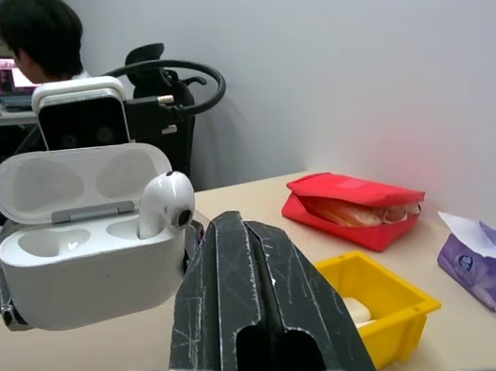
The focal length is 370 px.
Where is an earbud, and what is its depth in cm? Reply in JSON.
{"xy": [167, 206], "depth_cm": 11.7}
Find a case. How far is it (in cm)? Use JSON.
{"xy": [80, 269], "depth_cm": 11.7}
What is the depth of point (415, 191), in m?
0.67
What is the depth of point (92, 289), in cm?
12.0
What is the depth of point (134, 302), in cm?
12.7
